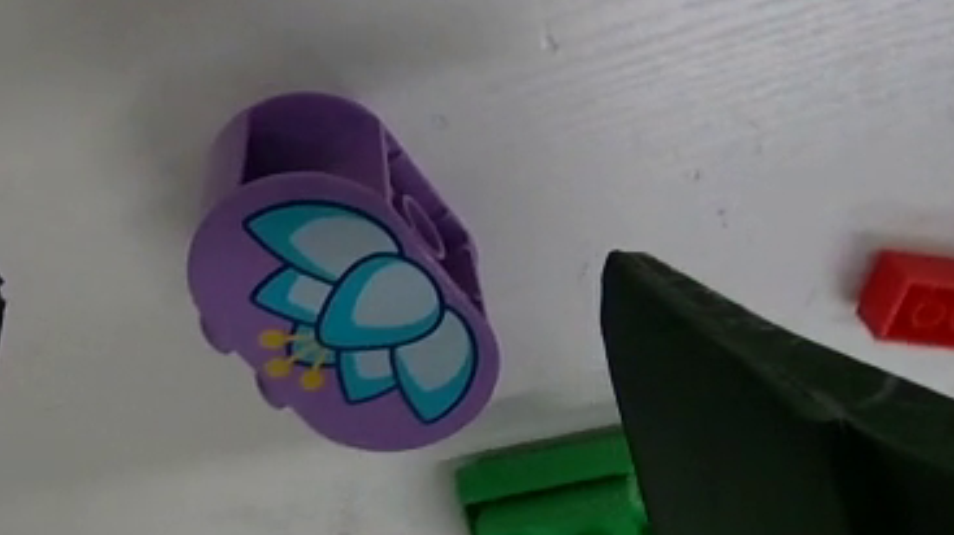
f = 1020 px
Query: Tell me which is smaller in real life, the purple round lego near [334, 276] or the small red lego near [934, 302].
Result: small red lego
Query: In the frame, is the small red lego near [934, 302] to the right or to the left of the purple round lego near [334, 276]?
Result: right
